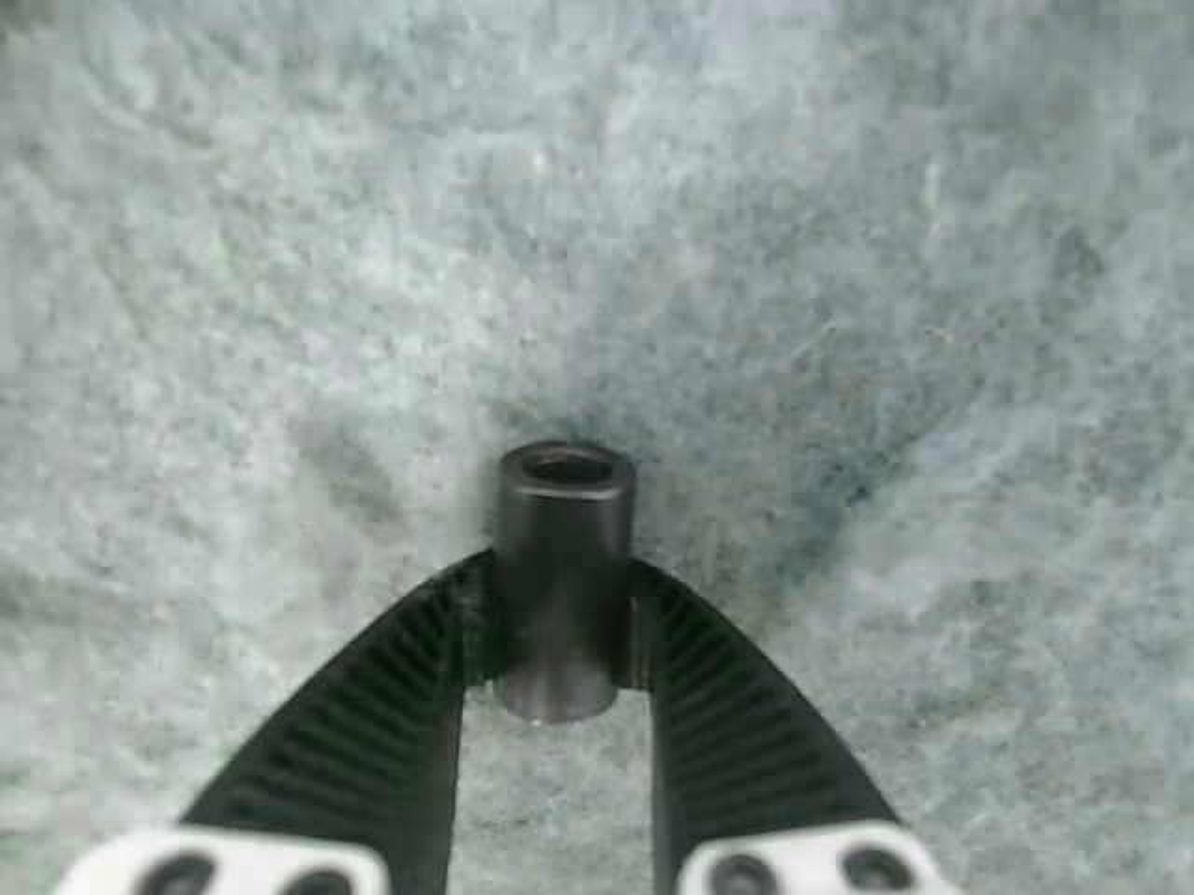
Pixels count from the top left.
Give me the width of the dark sleeve, please.
Answer:
about 1.7 centimeters
Estimate the physical length of the dark sleeve from the picture.
Answer:
about 3.8 centimeters
Depth to the dark sleeve, please.
Answer:
about 10.2 centimeters
